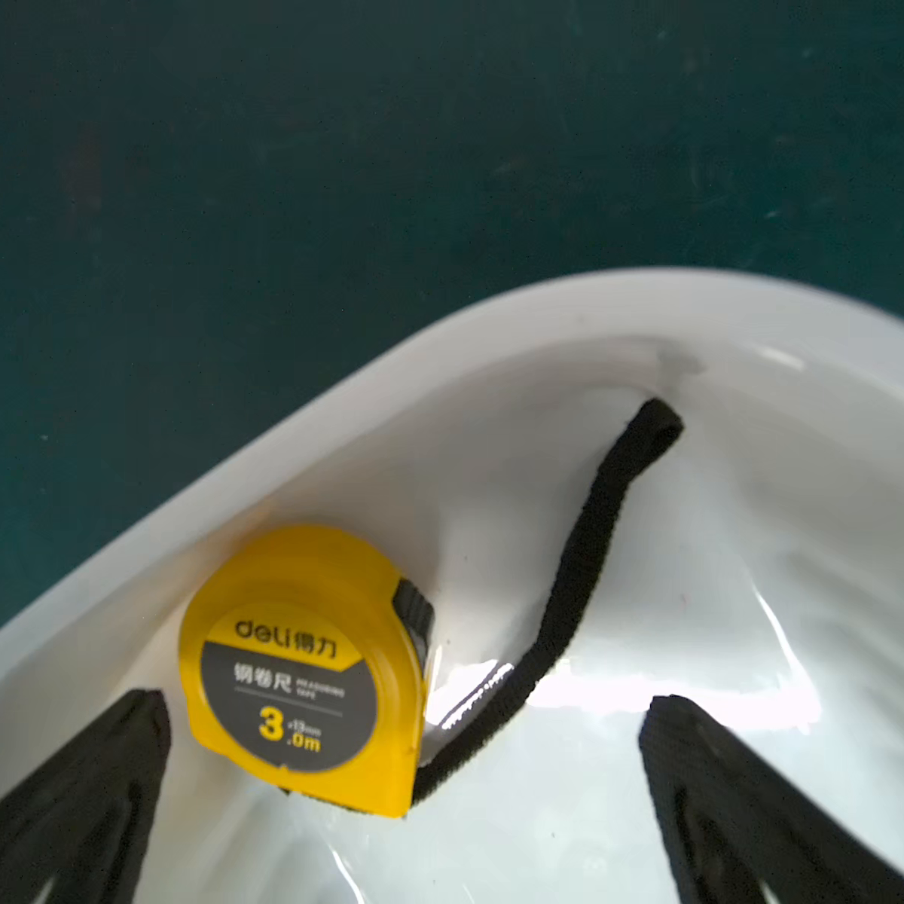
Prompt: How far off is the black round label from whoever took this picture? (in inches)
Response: About 4.2 inches.

